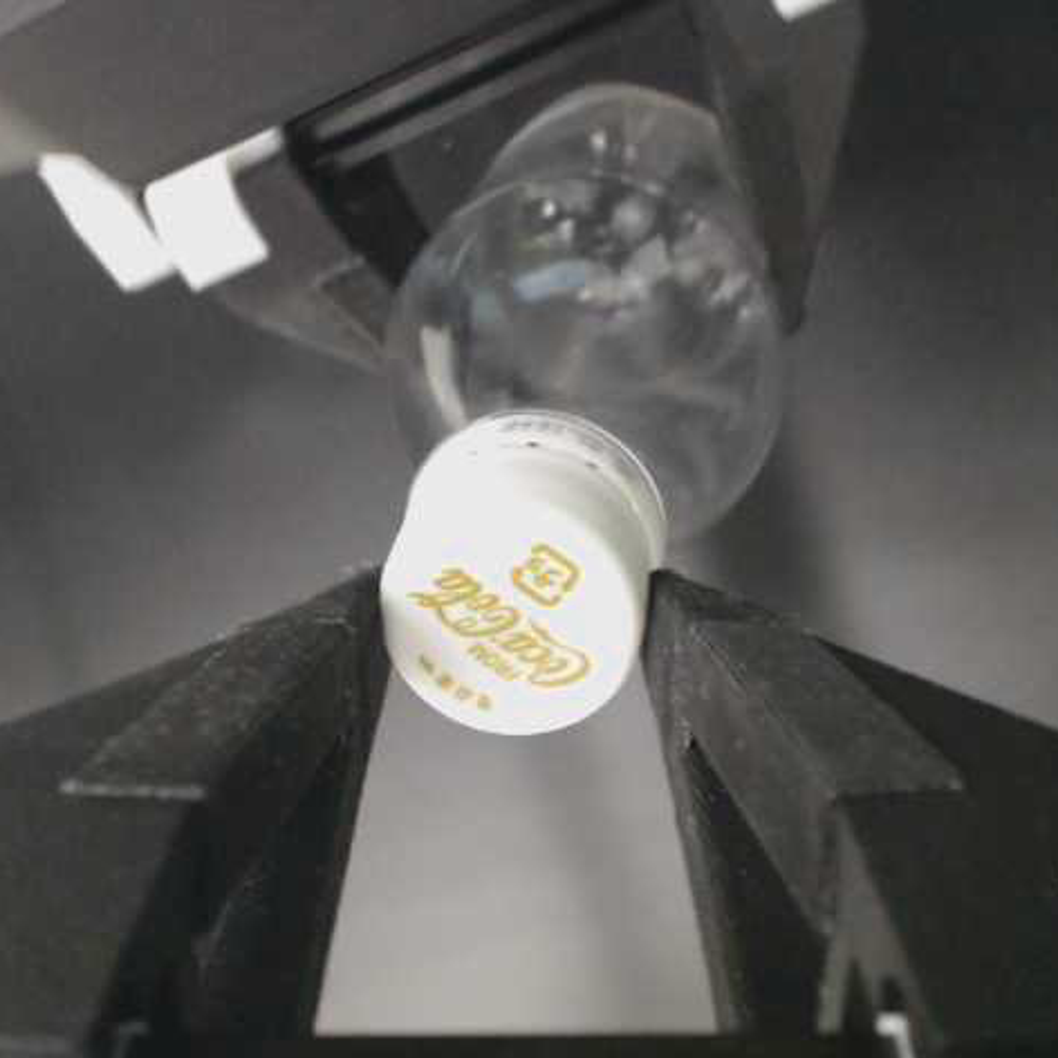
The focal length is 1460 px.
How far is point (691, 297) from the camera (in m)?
0.22
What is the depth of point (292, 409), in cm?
37.0
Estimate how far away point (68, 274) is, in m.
0.36
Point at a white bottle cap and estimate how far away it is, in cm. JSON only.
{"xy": [530, 539], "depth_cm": 16.0}
